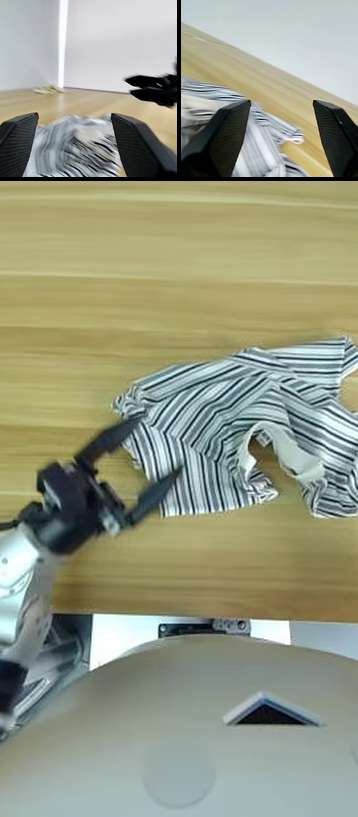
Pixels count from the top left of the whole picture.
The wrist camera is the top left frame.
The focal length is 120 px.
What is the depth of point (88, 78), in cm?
105.4
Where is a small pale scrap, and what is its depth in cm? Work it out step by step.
Pixel: (48, 90)
Endpoints: (33, 89), (63, 89)
Size in pixels = 63 − 33 = 30 px
Actual size ≈ 22.1 cm
Depth = focal length × actual size ÷ size in pixels = 120 × 22.1 ÷ 30 = 88.4 cm
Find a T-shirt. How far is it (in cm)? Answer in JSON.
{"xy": [75, 149], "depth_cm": 20.5}
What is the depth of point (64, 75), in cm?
115.2
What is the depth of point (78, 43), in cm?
102.5
